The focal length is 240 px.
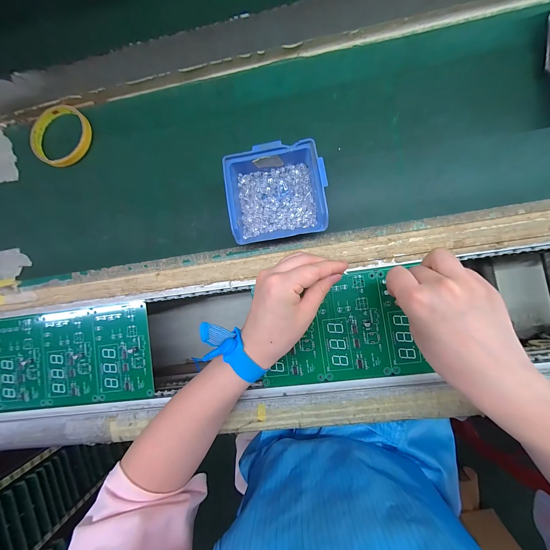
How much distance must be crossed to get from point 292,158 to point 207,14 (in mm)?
2079

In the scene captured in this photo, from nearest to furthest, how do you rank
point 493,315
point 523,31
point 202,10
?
point 493,315, point 523,31, point 202,10

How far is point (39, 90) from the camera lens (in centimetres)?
30.0

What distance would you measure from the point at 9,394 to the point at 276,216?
45.6cm

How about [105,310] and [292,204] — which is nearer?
[292,204]

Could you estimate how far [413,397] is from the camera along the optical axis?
26.6 cm

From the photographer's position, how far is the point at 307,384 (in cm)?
28.9

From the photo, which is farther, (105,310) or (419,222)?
(105,310)

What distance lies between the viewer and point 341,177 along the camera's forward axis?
0.961 ft

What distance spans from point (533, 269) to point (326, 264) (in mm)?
374

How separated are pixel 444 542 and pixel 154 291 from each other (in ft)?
1.175

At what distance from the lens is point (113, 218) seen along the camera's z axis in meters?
0.329

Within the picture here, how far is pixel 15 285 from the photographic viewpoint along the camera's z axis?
0.330m

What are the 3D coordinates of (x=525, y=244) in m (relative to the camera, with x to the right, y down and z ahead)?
(0.282, -0.034, 0.269)

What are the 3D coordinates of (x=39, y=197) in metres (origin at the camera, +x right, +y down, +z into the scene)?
(-0.334, -0.109, 0.339)

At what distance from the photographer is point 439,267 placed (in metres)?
0.213

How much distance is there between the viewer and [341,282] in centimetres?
29.1

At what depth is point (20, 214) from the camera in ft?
1.135

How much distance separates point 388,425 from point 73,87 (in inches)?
24.78

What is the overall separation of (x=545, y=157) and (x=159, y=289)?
0.472 m

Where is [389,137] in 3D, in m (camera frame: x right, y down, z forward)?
(0.139, -0.166, 0.289)

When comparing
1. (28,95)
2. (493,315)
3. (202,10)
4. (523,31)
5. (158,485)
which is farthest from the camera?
(202,10)

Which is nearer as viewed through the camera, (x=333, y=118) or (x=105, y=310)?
(x=333, y=118)
